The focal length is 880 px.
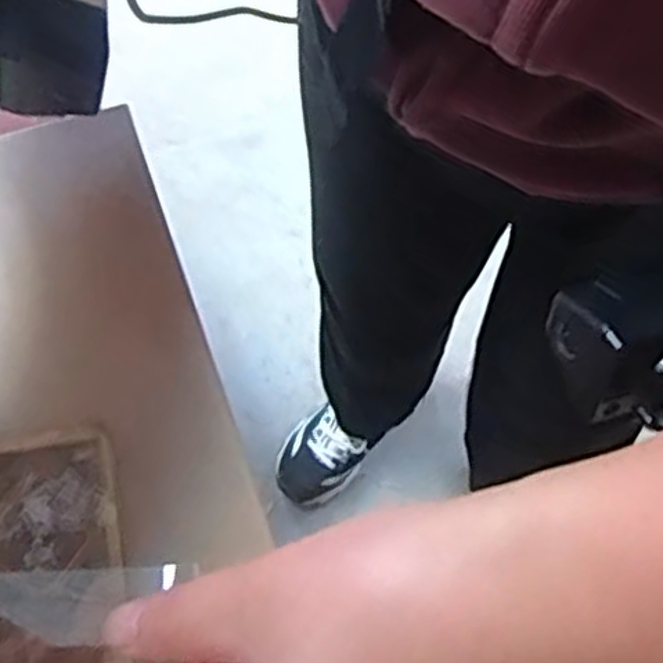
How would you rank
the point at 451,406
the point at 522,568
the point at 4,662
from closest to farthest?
1. the point at 522,568
2. the point at 4,662
3. the point at 451,406

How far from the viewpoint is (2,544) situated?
264mm

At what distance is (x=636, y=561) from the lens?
0.17 m

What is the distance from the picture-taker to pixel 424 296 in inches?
30.51

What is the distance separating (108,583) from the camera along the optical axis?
0.26 metres

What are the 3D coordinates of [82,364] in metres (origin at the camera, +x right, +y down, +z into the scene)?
(-0.083, 0.011, 0.291)

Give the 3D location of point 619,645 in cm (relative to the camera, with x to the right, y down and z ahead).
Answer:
(5.5, 6.0, 17.1)

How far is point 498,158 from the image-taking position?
1.206 feet

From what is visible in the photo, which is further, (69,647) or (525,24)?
(69,647)

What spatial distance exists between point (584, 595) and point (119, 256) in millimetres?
200

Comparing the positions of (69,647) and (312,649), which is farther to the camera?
(69,647)

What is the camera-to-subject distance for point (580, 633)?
0.565 feet

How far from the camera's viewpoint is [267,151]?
4.319 ft

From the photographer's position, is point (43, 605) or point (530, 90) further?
point (530, 90)

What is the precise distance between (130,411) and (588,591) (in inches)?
6.48

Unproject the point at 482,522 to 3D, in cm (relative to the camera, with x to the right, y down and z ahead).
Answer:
(3.2, 4.0, 18.7)

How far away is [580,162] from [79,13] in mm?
202

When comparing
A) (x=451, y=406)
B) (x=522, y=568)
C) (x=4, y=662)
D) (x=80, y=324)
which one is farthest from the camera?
(x=451, y=406)

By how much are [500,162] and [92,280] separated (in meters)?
0.17

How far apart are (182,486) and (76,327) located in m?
0.07

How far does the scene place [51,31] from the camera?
23.5 cm

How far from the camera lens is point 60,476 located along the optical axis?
27.5cm

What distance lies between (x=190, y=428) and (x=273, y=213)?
104.8cm
